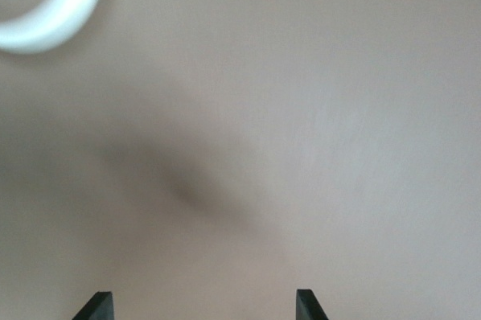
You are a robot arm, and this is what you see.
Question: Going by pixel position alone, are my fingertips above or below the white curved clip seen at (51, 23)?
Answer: In the picture, the fingertips are below the white curved clip seen at (51, 23).

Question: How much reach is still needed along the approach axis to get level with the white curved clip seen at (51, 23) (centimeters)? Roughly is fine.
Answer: Estimated 10 centimeters.

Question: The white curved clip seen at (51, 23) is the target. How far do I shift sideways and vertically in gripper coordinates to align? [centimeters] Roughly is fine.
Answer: Move 13 centimeters to the left and 18 centimeters up.

